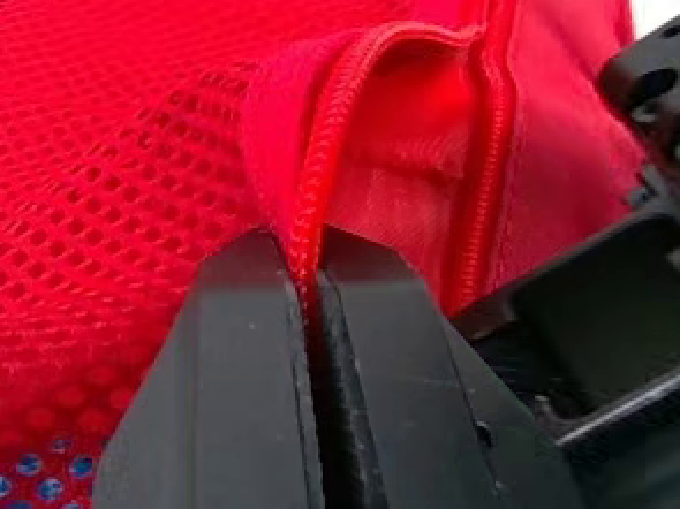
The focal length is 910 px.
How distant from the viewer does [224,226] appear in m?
0.111

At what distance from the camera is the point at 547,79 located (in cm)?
20.4

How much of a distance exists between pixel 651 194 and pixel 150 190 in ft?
0.208

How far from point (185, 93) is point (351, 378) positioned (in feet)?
0.217

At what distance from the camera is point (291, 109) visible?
9.7cm

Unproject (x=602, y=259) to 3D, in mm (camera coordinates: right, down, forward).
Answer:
(31, 0, 114)

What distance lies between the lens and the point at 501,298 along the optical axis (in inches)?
4.64

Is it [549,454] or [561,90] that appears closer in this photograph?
[549,454]

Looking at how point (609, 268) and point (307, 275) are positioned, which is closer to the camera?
point (307, 275)

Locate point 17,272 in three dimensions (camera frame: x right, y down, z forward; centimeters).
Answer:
(-4.5, 0.3, 12.4)

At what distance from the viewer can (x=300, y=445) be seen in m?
0.064

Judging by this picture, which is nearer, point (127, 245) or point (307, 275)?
point (307, 275)

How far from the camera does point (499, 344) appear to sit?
11.5 centimetres

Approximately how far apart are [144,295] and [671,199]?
6.4 cm

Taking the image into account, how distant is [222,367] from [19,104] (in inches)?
5.51

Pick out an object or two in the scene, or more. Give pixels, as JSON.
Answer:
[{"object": "red mesh pouch", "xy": [44, 51]}]

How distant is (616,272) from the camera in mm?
111

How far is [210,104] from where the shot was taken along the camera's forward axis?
0.119 m
